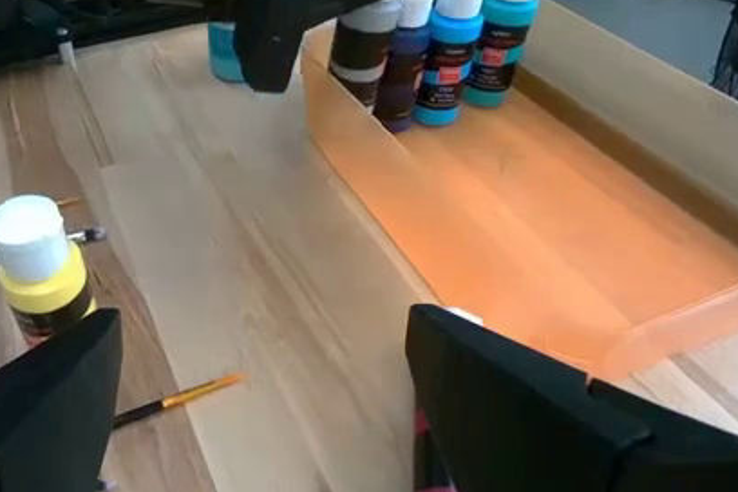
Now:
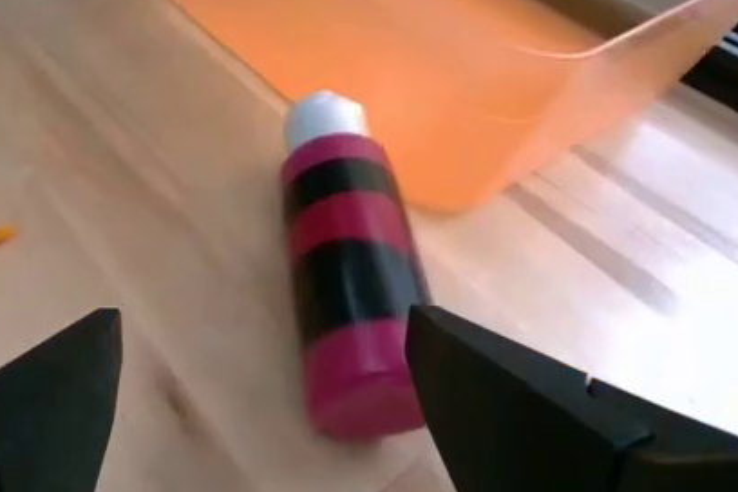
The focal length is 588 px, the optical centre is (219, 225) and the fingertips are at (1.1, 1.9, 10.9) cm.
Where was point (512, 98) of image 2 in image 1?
[580, 347]
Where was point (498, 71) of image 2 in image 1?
[567, 330]
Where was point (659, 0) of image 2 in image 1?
out of view
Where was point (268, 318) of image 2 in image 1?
[397, 466]
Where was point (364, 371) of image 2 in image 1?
out of view
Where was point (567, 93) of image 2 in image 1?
[619, 348]
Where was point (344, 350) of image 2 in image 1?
out of view
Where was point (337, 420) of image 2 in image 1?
out of view
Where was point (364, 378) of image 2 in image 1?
out of view
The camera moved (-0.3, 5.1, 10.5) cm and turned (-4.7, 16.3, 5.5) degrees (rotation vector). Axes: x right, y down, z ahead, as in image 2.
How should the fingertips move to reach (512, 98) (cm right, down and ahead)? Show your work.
Same point in image 1: (580, 347)
Lens distortion: small
With the camera's turn undone = (580, 347) rotated by (4.7, -16.3, -5.5) degrees = (383, 263)
Shift in y = 263 − 98 = 165 px
Pixels from centre = 263 − 225 = 38 px
Depth = (focal length × move down − pixels from centre × move ahead) / shift = (588 × 5.1 − 38 × 10.5) / 165 = (2998.8 − 399) / 165 = 2599.8 / 165 = 15.8 cm
Right of the camera = (x − centre x) × depth / focal length = (512 − 219) × 15.8 / 588 = 7.9 cm
Down from the camera = (y − centre y) × depth / focal length = (98 − 225) × 15.8 / 588 = -3.4 cm
From the fingertips = (right, down, depth) − fingertips = (7.9, -3.4, 15.8) − (1.1, 1.9, 10.9) = (6.8, -5.3, 4.9) cm
Is that point where the fingertips would close? no
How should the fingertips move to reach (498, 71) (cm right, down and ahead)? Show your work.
Same point in image 1: (567, 330)
Lens distortion: small
With the camera's turn undone = (567, 330) rotated by (4.7, -16.3, -5.5) degrees = (372, 249)
Shift in y = 249 − 71 = 178 px
Pixels from centre = 249 − 225 = 24 px
Depth = (focal length × move down − pixels from centre × move ahead) / shift = (588 × 5.1 − 24 × 10.5) / 178 = (2998.8 − 252) / 178 = 2746.8 / 178 = 15.4 cm
Right of the camera = (x − centre x) × depth / focal length = (498 − 219) × 15.4 / 588 = 7.3 cm
Down from the camera = (y − centre y) × depth / focal length = (71 − 225) × 15.4 / 588 = -4.0 cm
From the fingertips = (right, down, depth) − fingertips = (7.3, -4.0, 15.4) − (1.1, 1.9, 10.9) = (6.2, -5.9, 4.5) cm
Is that point where the fingertips would close? no
